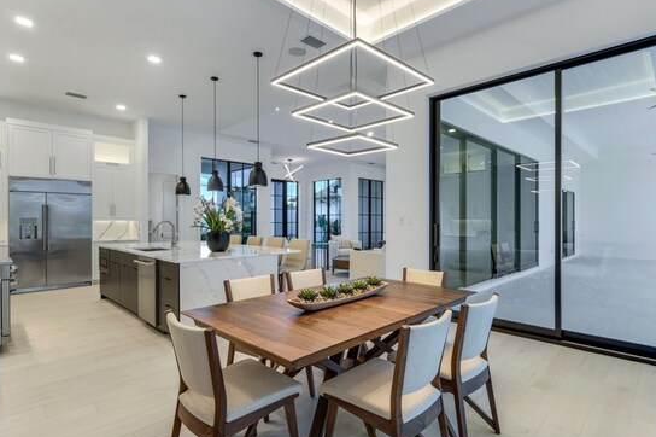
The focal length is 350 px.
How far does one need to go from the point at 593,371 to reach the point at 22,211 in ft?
26.6

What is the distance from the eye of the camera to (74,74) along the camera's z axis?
513 centimetres

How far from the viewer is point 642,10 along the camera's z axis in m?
2.96

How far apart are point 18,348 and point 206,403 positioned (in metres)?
3.18

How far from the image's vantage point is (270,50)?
171 inches

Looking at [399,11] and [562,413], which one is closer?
[562,413]

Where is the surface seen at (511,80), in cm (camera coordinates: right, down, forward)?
(206, -153, 390)

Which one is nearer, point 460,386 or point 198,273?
point 460,386

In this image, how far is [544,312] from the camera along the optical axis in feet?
12.1

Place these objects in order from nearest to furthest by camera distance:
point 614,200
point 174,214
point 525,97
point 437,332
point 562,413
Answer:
point 437,332
point 562,413
point 614,200
point 525,97
point 174,214

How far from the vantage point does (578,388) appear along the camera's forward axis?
2.57 meters

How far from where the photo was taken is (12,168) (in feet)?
19.6

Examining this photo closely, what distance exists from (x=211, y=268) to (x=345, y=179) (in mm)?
8588

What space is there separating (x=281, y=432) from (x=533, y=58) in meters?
4.06

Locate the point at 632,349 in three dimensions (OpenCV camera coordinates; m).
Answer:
(2.80, 1.21, 3.12)

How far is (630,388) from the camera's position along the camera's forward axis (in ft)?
8.40

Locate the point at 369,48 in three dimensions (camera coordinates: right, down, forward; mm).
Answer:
(277, -1112, 2334)

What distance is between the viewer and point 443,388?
1914 mm

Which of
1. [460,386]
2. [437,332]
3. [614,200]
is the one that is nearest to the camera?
[437,332]

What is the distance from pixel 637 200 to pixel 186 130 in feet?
26.9

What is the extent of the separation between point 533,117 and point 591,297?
77.8 inches

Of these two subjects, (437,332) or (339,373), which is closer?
(437,332)

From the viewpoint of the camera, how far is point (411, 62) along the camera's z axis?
4586 mm
